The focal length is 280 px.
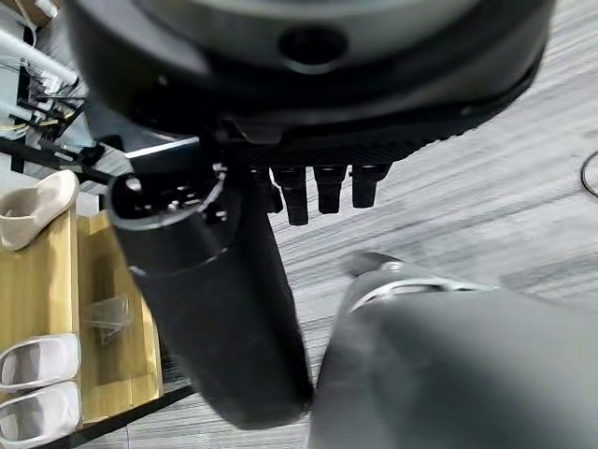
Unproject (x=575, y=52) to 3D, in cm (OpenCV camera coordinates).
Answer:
(54.5, -35.2, 54.6)

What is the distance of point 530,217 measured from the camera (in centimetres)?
52.9

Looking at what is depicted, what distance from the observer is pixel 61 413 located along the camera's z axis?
0.462m

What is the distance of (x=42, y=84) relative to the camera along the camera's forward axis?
1.305 metres

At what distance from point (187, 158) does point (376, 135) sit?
0.043 meters

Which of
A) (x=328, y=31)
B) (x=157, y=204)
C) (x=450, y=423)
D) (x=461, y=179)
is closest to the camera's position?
(x=328, y=31)

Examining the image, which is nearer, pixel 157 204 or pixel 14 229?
pixel 157 204

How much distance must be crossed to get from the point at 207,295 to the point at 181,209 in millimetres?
24

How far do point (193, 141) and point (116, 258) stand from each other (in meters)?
0.889

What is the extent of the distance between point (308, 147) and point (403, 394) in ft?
0.332

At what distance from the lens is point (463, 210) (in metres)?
0.573

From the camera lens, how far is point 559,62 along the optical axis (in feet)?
1.823

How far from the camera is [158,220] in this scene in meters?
0.064

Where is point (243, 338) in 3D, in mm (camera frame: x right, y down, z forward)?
(-17, 32, 86)

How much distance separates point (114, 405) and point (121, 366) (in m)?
0.089

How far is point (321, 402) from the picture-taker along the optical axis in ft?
0.372

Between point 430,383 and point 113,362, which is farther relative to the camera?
point 113,362

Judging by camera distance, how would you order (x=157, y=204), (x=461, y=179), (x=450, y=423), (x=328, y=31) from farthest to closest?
(x=461, y=179) → (x=450, y=423) → (x=157, y=204) → (x=328, y=31)

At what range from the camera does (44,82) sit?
120.1 centimetres

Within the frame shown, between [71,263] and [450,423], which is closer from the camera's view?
[450,423]

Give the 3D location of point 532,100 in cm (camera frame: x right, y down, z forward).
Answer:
(46.6, -26.2, 56.4)

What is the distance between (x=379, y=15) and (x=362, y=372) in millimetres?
126

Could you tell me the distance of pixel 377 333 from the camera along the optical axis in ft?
0.477
